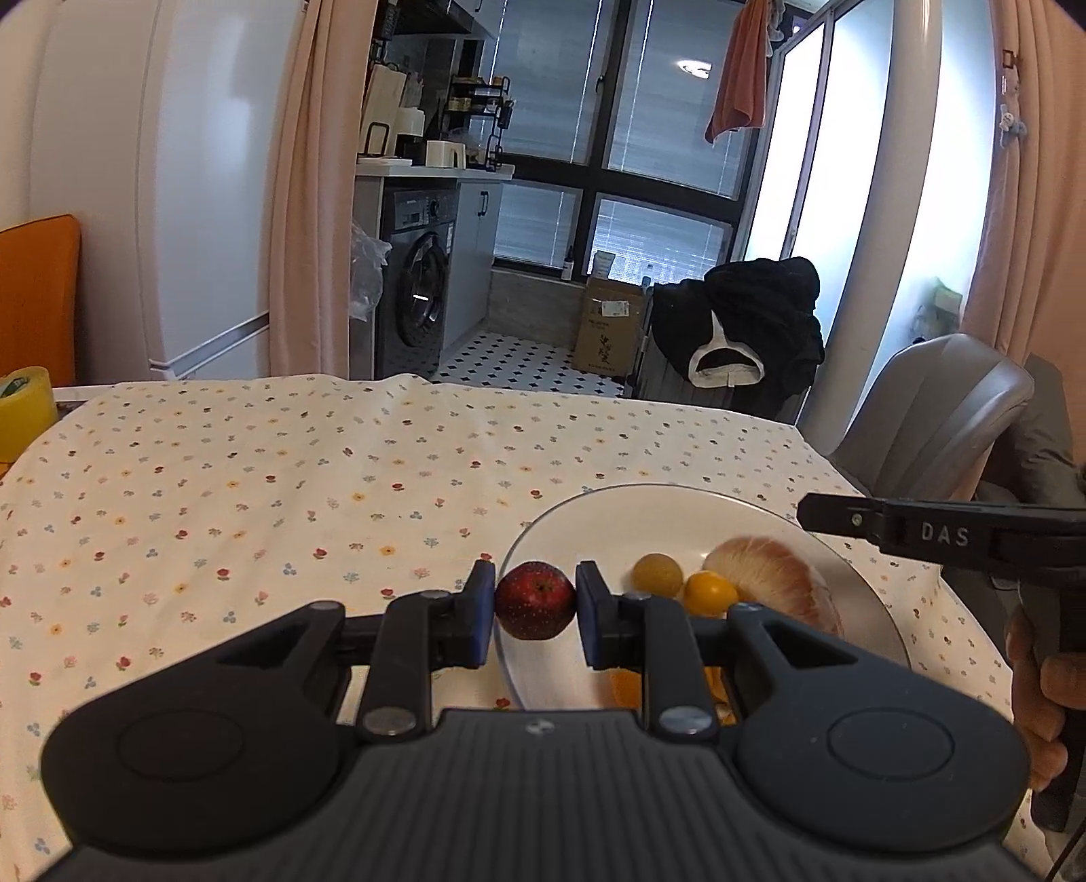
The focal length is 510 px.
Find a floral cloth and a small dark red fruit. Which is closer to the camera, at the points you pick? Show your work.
Floral cloth: pixel (167, 519), depth ≈ 23.5 cm
Small dark red fruit: pixel (533, 598), depth ≈ 12.6 cm
Compare the depths: 12.6 < 23.5
Closer to the camera: small dark red fruit
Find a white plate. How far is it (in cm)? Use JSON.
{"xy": [612, 525], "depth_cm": 26.3}
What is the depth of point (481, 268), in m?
2.404
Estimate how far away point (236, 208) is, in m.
0.763
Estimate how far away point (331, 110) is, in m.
0.843
